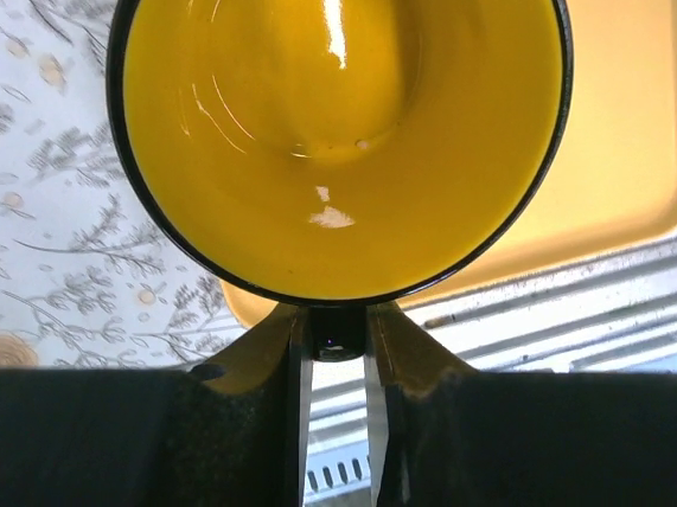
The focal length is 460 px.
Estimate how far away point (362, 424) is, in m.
0.319
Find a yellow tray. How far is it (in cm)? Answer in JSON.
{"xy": [623, 181], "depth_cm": 29.6}
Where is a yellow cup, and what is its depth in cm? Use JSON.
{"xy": [304, 186], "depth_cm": 14.1}
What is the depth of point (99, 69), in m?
0.243
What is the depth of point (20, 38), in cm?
23.5
